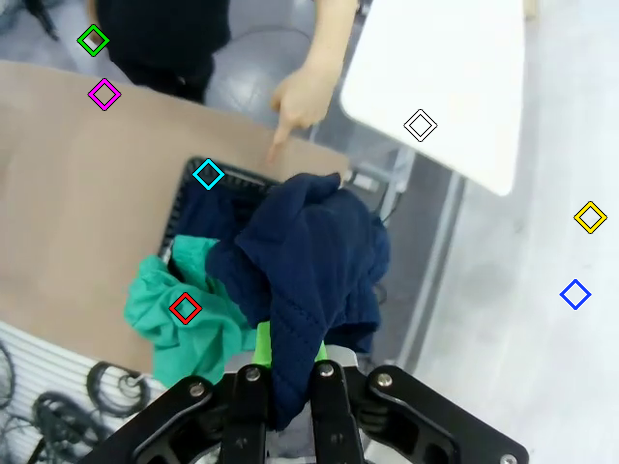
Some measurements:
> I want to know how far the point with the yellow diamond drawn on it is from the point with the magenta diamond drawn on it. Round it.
160 cm
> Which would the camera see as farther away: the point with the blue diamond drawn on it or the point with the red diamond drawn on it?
the point with the blue diamond drawn on it
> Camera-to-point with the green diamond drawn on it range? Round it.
76 cm
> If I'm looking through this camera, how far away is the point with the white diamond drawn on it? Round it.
85 cm
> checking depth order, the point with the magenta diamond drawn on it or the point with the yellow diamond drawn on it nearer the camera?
the point with the magenta diamond drawn on it
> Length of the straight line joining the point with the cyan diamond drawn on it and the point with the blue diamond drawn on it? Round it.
128 cm
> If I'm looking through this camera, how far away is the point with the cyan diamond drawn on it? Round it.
64 cm
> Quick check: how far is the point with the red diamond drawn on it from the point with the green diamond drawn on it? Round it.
86 cm
